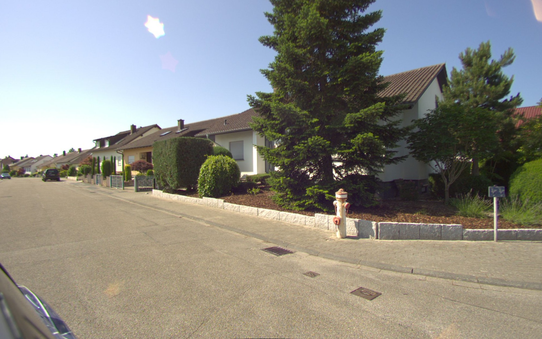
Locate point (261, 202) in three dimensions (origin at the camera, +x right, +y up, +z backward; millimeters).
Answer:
(-181, -1198, -10079)

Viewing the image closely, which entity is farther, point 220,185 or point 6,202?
point 6,202

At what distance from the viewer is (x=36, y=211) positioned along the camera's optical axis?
430 inches

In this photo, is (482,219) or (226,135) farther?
(226,135)

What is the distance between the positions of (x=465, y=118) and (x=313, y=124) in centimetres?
459

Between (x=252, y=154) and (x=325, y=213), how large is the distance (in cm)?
1068

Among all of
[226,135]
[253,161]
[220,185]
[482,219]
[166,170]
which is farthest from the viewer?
[226,135]

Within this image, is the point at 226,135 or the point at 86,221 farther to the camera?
the point at 226,135

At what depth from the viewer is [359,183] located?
29.8 ft

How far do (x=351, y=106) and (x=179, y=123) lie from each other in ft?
91.4

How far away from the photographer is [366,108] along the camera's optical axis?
8836mm

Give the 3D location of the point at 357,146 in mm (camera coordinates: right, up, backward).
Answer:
(2516, 604, -7842)

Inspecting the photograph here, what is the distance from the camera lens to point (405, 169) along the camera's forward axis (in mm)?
14119

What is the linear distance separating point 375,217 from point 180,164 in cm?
964

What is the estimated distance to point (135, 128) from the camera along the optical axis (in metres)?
50.4

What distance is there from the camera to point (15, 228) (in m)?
7.57

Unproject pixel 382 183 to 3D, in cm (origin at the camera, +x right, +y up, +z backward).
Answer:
(412, -52, -998)

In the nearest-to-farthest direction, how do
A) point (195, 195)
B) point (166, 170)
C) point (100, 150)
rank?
point (195, 195)
point (166, 170)
point (100, 150)

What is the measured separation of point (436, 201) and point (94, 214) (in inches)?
495

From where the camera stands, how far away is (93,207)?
12270 millimetres

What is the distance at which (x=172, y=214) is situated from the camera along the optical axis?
10078 millimetres

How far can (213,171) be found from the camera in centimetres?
1213

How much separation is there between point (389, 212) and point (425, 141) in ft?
10.9
